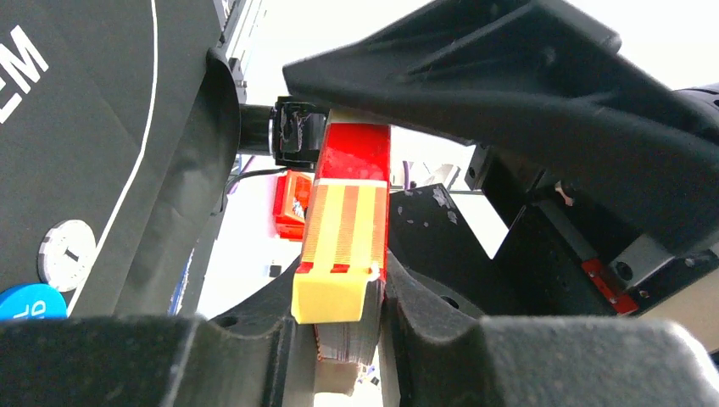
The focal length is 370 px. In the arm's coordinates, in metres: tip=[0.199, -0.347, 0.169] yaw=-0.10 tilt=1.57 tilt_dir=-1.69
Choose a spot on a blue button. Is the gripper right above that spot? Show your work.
Blue button: at (30, 301)
Spot straight below the gripper: (346, 250)
Gap right in the image ~ -0.047 m
Gap up in the image ~ 0.006 m (as if seen from straight overhead; perspective puts the point's pixel below the landing spot)
Image right, in the arm's axes = (cos(yaw), sin(yaw)) = (cos(-0.10), sin(-0.10)) = (0.995, -0.100)
Image up, in the arm's axes = (-sin(yaw), cos(yaw)) = (0.100, 0.995)
Move = gap right * image right + gap up * image up = -0.047 * (0.995, -0.100) + 0.006 * (0.100, 0.995) = (-0.046, 0.011) m
Target = tip + move = (0.199, -0.347) + (-0.046, 0.011) = (0.153, -0.336) m
Distance to move = sqrt((-0.046)**2 + 0.011**2) = 0.047 m
Lined up (within 0.02 m)? 0.047 >= 0.02, so no
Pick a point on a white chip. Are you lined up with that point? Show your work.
White chip: at (66, 254)
Spot straight below the gripper: (346, 250)
Gap right in the image ~ -0.054 m
Gap up in the image ~ -0.024 m
Image right, in the arm's axes = (cos(yaw), sin(yaw)) = (cos(-0.10), sin(-0.10)) = (0.995, -0.100)
Image up, in the arm's axes = (-sin(yaw), cos(yaw)) = (0.100, 0.995)
Move = gap right * image right + gap up * image up = -0.054 * (0.995, -0.100) + (-0.024) * (0.100, 0.995) = (-0.056, -0.018) m
Target = tip + move = (0.199, -0.347) + (-0.056, -0.018) = (0.143, -0.365) m
Distance to move = sqrt((-0.056)**2 + (-0.018)**2) = 0.059 m
Lined up (within 0.02 m)? 0.059 >= 0.02, so no
